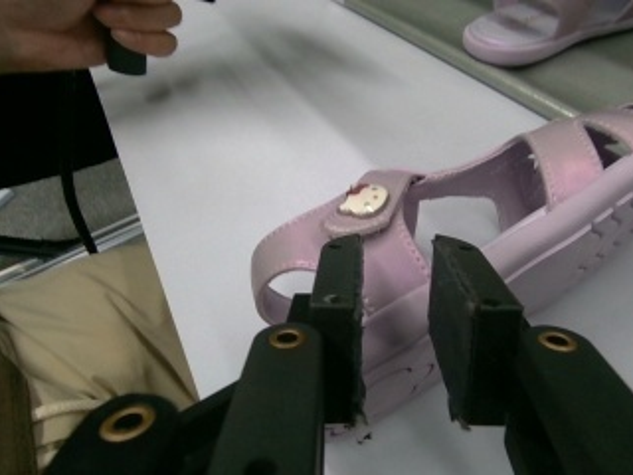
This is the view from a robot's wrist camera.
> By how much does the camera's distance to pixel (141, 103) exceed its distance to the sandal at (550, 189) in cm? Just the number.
23.5
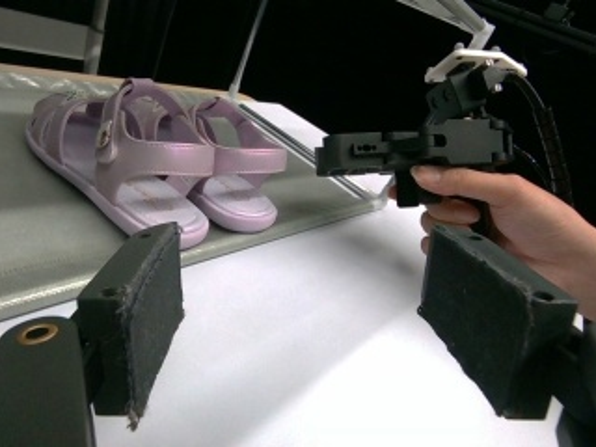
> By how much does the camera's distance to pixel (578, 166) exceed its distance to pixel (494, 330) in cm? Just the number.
101.3
